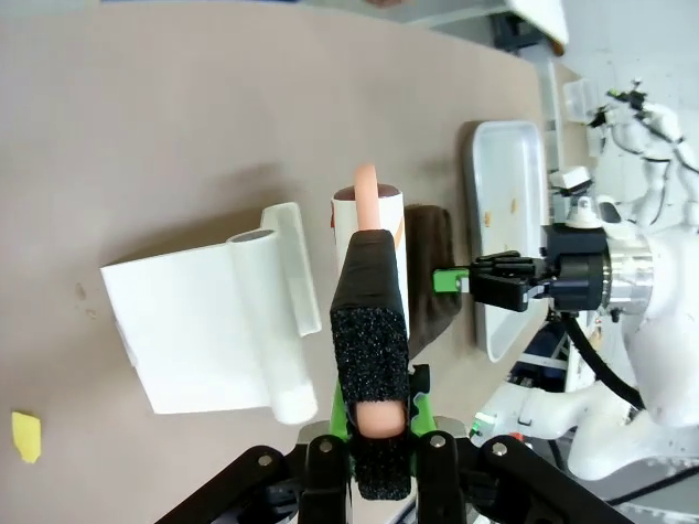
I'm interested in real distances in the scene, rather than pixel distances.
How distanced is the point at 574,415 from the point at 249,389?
2.701 feet

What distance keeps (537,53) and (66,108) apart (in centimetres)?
377.9

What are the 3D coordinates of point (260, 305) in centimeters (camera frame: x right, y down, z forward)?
(-4.3, 2.1, 19.1)

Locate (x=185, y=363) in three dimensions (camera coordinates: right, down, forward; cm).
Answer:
(-9.7, 6.0, 21.8)

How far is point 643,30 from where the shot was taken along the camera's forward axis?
2296 millimetres

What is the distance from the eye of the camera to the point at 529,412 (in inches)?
31.67

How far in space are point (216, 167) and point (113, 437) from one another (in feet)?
0.633

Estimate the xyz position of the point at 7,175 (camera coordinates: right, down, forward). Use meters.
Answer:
(-0.183, -0.047, 0.155)

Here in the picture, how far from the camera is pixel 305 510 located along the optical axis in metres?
0.076

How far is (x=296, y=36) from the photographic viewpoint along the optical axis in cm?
28.8

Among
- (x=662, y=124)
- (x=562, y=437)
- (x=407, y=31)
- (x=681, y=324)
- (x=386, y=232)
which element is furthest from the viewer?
(x=662, y=124)

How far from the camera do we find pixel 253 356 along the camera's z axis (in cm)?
21.4

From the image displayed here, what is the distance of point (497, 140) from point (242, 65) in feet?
1.508

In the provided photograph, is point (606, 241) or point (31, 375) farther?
point (606, 241)

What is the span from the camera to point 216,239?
260 millimetres

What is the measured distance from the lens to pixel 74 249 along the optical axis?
190 mm

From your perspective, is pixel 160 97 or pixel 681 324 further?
pixel 681 324

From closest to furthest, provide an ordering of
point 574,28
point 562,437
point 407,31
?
point 407,31 → point 562,437 → point 574,28

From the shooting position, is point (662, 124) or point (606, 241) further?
point (662, 124)

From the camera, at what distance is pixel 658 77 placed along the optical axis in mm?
2370

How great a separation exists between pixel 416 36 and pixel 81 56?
35.8 cm

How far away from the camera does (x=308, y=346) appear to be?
333 millimetres

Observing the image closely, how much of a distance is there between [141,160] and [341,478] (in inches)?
8.34
